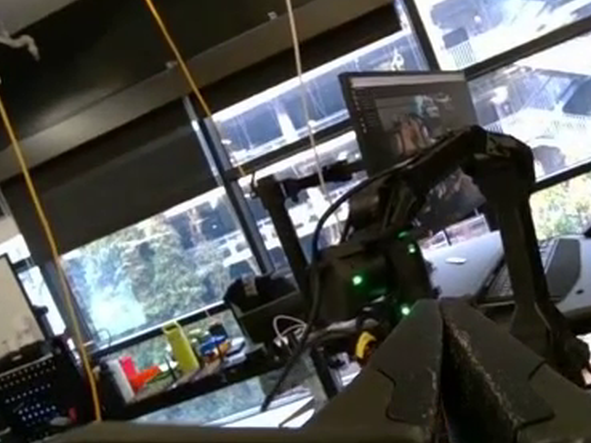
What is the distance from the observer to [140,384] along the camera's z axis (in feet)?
8.10

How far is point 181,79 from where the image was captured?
368.6cm

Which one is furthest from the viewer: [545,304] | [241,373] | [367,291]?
[241,373]

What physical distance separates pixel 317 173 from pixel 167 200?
2600 millimetres

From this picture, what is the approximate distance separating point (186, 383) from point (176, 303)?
5.359ft

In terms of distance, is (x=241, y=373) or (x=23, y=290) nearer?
(x=241, y=373)

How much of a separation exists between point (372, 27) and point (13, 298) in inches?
118.05

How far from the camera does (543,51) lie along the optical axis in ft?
10.70

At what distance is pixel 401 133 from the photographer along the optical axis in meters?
1.13

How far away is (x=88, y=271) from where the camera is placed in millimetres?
3924

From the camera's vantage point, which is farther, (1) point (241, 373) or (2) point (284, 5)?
(2) point (284, 5)

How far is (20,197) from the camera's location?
156.40 inches

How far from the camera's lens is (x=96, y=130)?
3.84 m

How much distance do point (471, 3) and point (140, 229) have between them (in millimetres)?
2753

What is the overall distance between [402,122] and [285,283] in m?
1.84

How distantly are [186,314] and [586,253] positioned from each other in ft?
9.89

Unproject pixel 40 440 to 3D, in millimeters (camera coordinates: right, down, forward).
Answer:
(-1029, 904, 2318)

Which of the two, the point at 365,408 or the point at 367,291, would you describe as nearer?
the point at 365,408

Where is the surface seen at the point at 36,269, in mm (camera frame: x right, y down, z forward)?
(-1779, 338, 3965)

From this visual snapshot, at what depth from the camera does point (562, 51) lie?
3.23 metres

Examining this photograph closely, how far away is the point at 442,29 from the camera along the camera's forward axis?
3410 millimetres

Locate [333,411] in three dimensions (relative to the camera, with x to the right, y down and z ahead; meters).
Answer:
(0.005, 0.023, 0.062)

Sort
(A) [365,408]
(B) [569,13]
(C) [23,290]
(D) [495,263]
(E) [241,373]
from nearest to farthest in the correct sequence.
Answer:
(A) [365,408] → (D) [495,263] → (E) [241,373] → (B) [569,13] → (C) [23,290]
